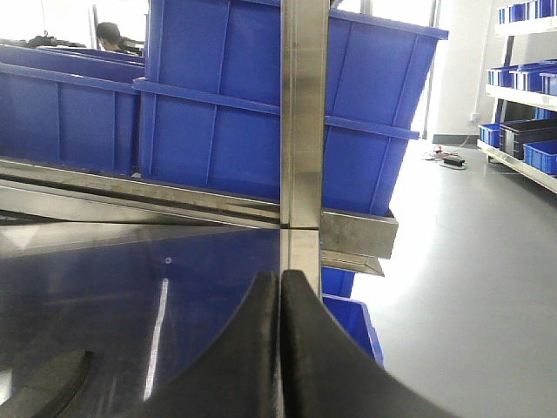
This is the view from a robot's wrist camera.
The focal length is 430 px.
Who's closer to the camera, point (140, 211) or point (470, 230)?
point (140, 211)

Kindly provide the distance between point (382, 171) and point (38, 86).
624 millimeters

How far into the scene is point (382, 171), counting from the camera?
756 millimeters

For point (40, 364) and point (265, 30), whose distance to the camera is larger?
point (265, 30)

